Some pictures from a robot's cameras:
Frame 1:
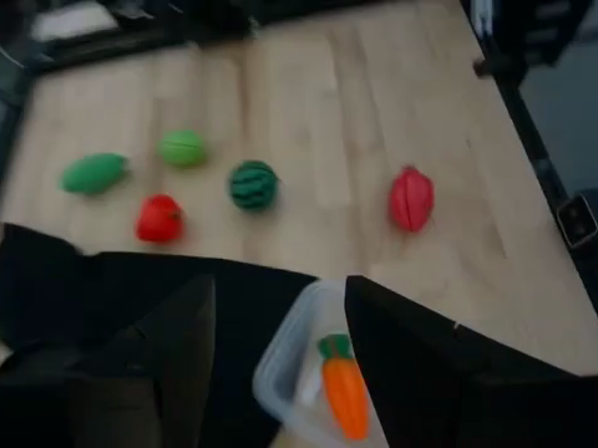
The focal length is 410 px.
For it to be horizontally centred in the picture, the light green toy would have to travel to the right.
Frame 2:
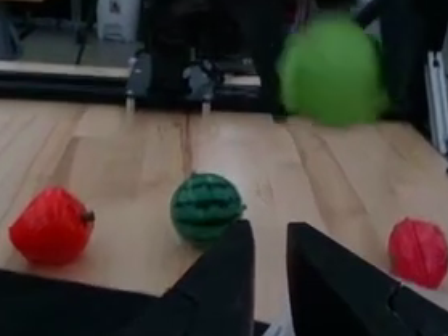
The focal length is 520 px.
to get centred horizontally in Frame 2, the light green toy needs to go left.
